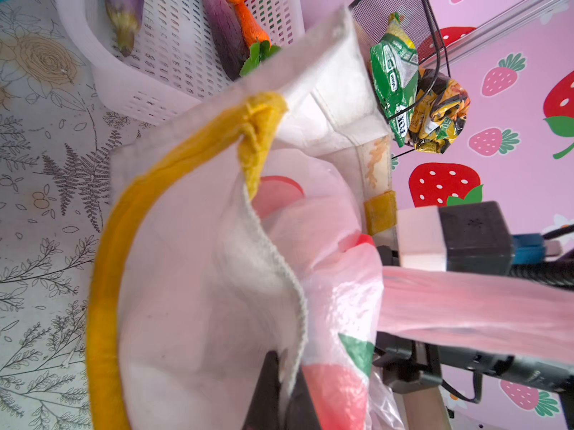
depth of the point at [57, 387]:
18 centimeters
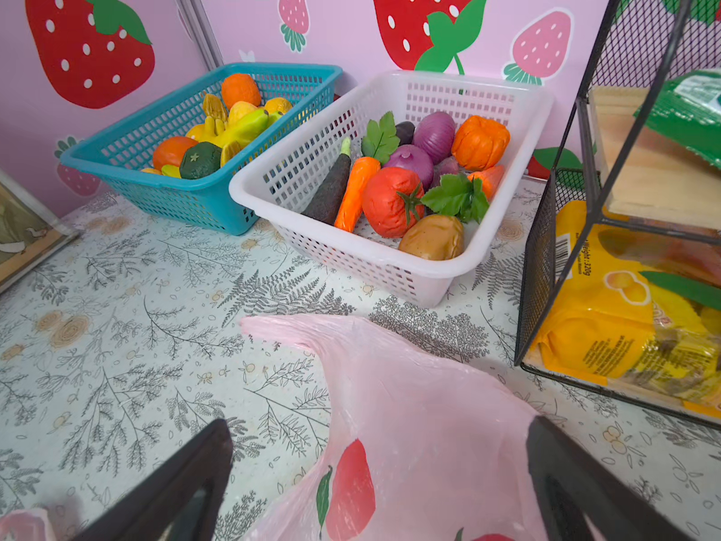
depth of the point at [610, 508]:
6 centimeters
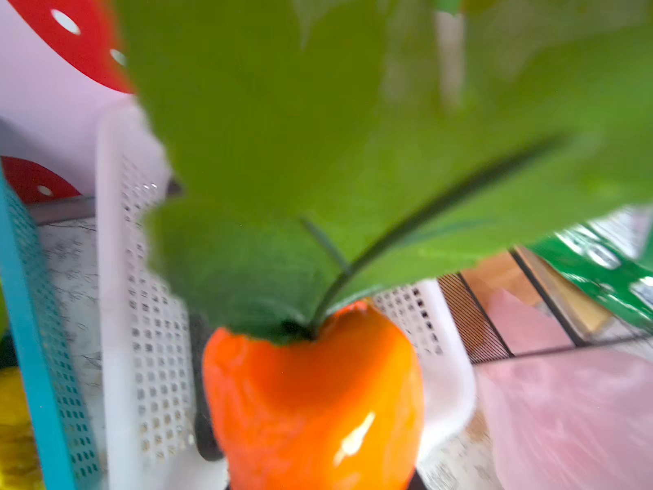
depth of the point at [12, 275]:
19 centimeters
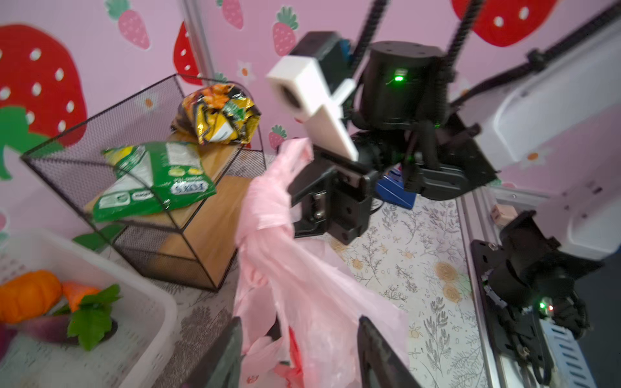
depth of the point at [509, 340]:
32 centimeters
